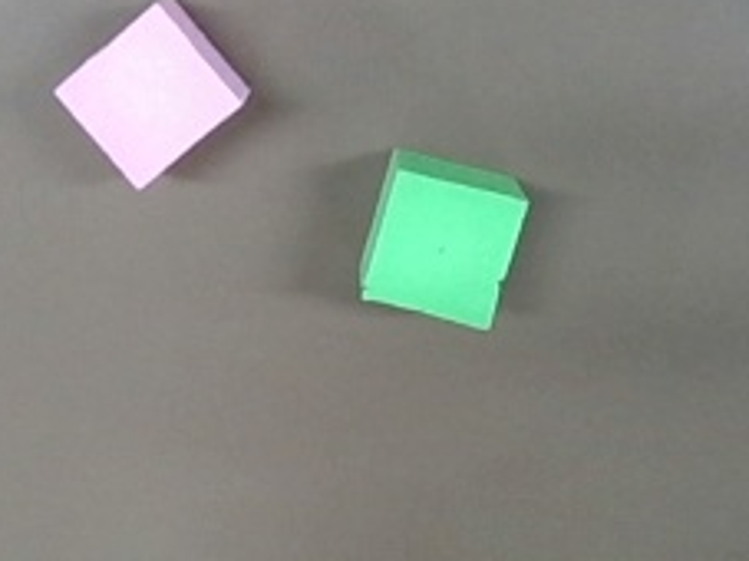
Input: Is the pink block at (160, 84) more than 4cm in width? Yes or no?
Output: Yes.
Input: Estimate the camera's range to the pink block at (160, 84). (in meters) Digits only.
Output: 0.568
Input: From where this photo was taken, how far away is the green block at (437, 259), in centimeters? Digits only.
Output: 57.0
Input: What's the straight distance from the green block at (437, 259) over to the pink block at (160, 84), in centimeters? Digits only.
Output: 14.6
